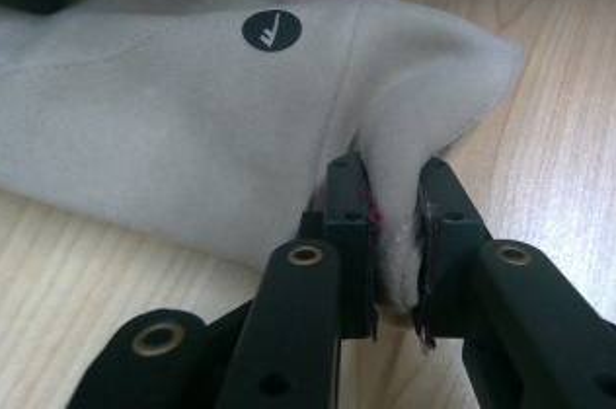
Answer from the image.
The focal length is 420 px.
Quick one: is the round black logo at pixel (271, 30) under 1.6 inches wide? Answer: yes
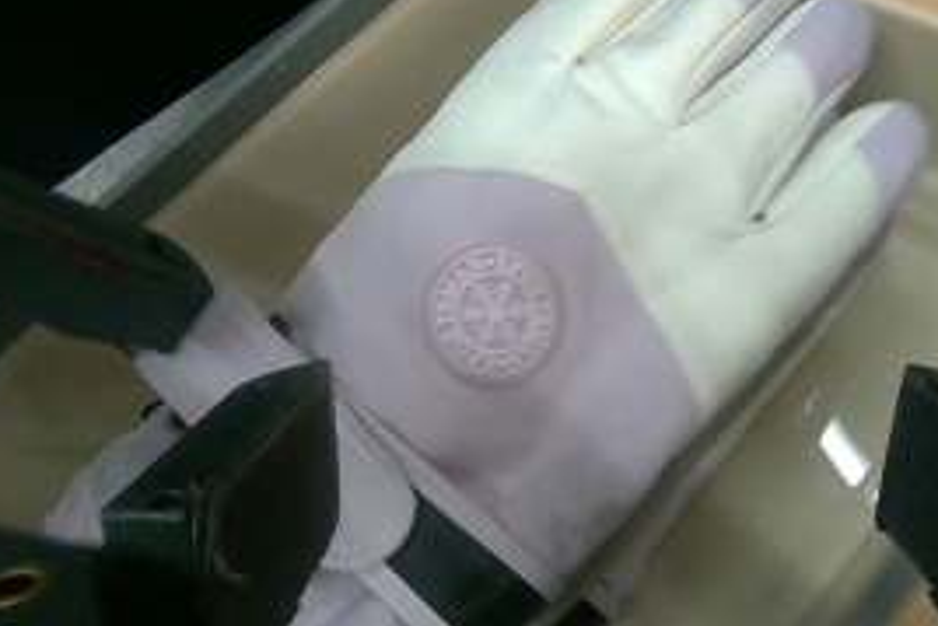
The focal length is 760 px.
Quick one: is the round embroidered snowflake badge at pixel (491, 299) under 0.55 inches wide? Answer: no
